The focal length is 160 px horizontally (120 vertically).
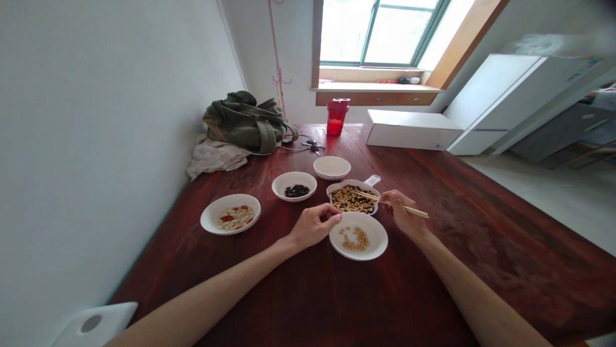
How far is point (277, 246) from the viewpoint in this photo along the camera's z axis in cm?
29.9

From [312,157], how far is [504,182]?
3.101 metres

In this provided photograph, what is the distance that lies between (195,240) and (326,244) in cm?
29.0

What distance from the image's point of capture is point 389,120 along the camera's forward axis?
622 millimetres

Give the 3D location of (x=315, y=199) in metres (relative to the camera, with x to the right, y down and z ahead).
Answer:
(0.023, 0.101, 0.463)

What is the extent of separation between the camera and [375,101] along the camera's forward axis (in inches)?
72.95

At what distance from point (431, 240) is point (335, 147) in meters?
0.520

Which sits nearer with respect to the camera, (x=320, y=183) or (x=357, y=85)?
(x=320, y=183)

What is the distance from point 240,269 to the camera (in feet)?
0.893

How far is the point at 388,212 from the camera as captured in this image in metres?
0.386

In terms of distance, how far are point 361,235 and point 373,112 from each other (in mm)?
691

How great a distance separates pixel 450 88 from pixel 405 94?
1.681ft

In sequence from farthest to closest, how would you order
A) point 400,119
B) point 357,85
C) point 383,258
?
point 357,85 > point 400,119 > point 383,258

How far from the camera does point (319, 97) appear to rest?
5.503 ft

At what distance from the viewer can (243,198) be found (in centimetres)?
39.8

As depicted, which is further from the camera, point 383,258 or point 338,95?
point 338,95

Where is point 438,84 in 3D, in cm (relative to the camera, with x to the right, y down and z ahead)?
(152.2, -137.2, 170.9)

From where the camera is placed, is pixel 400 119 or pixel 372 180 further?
pixel 400 119

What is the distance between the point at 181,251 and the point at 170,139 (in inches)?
16.62

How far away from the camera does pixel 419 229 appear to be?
30.4 cm

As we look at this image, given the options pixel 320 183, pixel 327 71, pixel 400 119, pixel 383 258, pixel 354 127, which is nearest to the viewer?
pixel 383 258

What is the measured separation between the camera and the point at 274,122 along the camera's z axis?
2.021ft

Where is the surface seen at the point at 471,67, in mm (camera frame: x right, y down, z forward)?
(1671, -1430, 1473)
